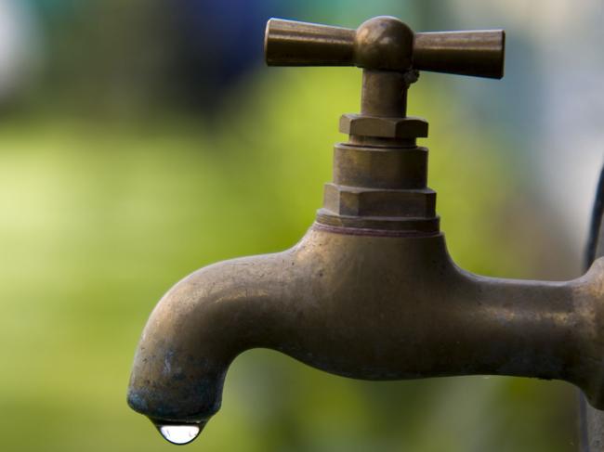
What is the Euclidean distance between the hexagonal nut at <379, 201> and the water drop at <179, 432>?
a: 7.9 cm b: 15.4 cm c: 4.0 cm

a

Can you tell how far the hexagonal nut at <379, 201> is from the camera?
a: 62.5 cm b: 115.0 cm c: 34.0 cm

c

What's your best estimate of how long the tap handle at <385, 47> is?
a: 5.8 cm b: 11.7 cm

a

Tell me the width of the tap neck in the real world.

2.3 cm

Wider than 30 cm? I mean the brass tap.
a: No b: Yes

a

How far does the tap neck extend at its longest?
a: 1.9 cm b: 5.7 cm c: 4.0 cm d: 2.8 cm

c

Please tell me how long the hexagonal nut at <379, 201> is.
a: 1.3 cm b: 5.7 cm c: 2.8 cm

c

